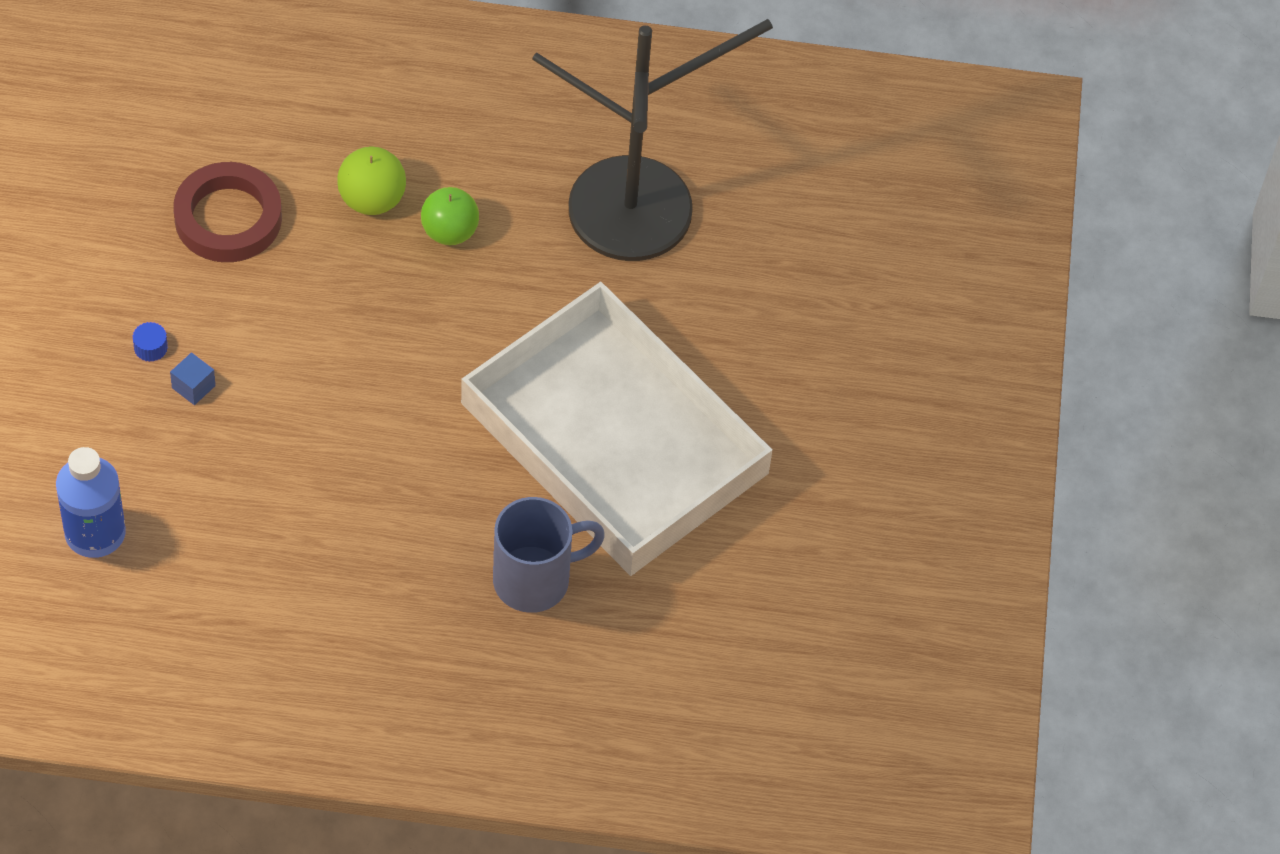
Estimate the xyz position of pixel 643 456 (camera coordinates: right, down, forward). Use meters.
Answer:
(0.004, 0.030, 3.630)

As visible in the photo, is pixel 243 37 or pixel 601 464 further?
pixel 243 37

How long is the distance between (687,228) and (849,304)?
0.626 ft

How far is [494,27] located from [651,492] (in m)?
0.61

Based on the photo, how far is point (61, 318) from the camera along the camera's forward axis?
3.68m

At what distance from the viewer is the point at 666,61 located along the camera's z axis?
3899 mm

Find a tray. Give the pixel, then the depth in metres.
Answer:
(616, 427), 3.646 metres

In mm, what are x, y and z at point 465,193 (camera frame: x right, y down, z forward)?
(-183, -245, 3733)

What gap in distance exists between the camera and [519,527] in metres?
3.53

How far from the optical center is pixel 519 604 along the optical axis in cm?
352.1

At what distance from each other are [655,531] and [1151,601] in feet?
3.95

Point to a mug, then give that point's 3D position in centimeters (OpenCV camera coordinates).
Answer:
(536, 553), at (-10.4, 12.7, 356.3)

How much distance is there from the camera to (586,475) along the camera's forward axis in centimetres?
361.5

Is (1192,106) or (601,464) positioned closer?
(601,464)

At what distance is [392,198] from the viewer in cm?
373.6

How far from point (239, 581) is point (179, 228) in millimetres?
418

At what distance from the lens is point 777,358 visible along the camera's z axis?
3.70 m

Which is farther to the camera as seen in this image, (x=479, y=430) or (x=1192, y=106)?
(x=1192, y=106)

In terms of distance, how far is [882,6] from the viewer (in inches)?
198.03
